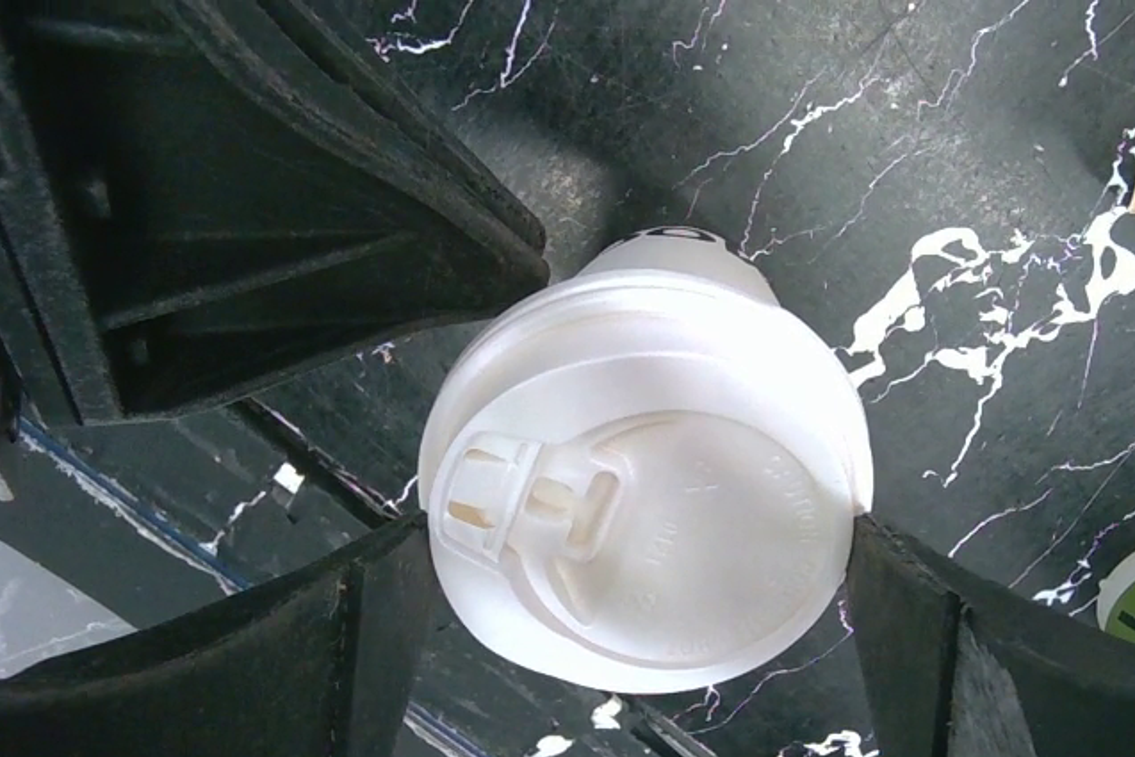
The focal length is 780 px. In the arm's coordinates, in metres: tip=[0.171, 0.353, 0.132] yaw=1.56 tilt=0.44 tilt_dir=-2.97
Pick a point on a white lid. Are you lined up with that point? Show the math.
White lid: pixel (647, 453)
Spot straight below the gripper: (637, 526)
Offset right in the picture ≈ 0.003 m
Offset up in the picture ≈ 0.019 m
Picture right, in the arm's axes = (cos(yaw), sin(yaw)) = (cos(1.56), sin(1.56)) = (0.011, 1.000)
Picture up, in the arm's axes = (-sin(yaw), cos(yaw)) = (-1.000, 0.011)
Move = offset right * picture right + offset up * picture up = 0.003 * (0.011, 1.000) + 0.019 * (-1.000, 0.011) = (-0.019, 0.003) m
New position = tip + move = (0.171, 0.353) + (-0.019, 0.003) = (0.152, 0.356) m
Length of the move = sqrt((-0.019)^2 + 0.003^2) = 0.019 m
Lined up (within 0.02 m)? 0.019 < 0.02, so yes
